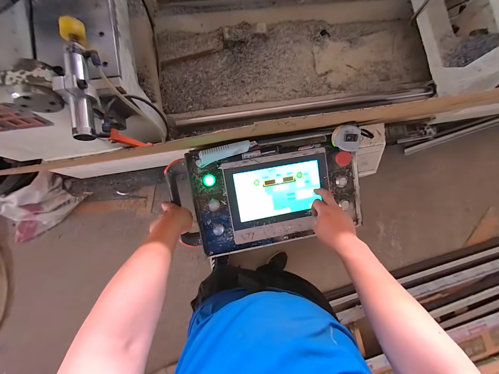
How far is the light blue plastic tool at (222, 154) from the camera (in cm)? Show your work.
Edge pixels: (195, 163), (256, 141)
Actual size across the view ≈ 15.5 cm
Size in the image = √((256 - 195)² + (163 - 141)²) = 65 px
Focal length ≈ 220 px
Depth = focal length × actual size / size in the image = 220 × 15.5 / 65 = 52.5 cm
